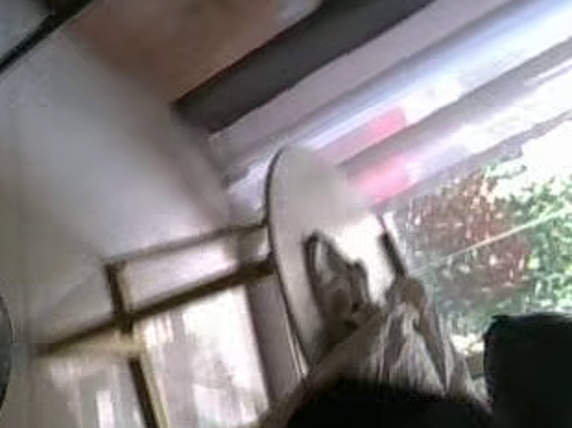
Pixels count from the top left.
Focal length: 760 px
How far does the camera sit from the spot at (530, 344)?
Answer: Approximately 0.094 m.
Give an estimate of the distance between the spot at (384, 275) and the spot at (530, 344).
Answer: Around 1.185 m.
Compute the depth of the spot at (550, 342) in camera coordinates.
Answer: That's 0.091 m.
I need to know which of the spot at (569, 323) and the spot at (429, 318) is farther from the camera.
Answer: The spot at (429, 318), by depth.
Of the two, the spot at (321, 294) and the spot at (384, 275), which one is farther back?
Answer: The spot at (384, 275).
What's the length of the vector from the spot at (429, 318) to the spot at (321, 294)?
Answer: Roughly 0.170 m in a straight line.
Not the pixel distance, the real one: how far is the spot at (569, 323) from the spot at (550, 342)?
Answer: 0.005 m or so.
